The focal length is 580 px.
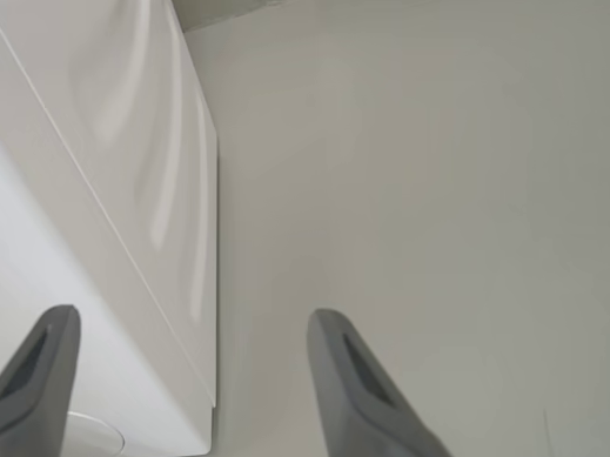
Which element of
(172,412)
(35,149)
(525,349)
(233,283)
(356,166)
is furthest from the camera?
(356,166)

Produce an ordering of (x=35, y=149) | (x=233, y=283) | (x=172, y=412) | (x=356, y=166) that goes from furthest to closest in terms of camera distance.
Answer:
(x=356, y=166)
(x=233, y=283)
(x=172, y=412)
(x=35, y=149)

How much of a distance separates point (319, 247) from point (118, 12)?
275mm

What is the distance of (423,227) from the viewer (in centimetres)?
53.8

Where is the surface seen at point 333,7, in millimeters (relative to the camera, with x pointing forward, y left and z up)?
(847, -38, 316)

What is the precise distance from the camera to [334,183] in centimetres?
59.9

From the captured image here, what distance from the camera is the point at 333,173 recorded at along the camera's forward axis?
60.9 cm

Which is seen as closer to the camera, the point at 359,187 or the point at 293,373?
the point at 293,373

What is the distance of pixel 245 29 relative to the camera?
869mm

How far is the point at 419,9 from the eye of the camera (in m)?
0.79

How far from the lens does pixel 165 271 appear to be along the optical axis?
37.9 cm

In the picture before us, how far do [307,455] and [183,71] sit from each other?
14.32 inches

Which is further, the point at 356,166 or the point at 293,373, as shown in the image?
the point at 356,166

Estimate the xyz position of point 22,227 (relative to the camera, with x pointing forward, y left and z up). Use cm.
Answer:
(23.0, 12.1, 0.0)

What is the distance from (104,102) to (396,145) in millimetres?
364

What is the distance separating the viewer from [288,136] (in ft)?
2.18

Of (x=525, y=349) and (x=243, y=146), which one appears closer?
(x=525, y=349)

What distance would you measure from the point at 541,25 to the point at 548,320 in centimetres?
39.7

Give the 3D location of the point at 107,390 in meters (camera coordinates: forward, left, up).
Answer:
(0.331, 0.117, -0.098)

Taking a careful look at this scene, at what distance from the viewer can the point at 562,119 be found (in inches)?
23.45

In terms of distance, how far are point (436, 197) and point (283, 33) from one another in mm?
395

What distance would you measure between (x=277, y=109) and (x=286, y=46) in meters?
0.14

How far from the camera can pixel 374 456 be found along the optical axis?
7.9cm
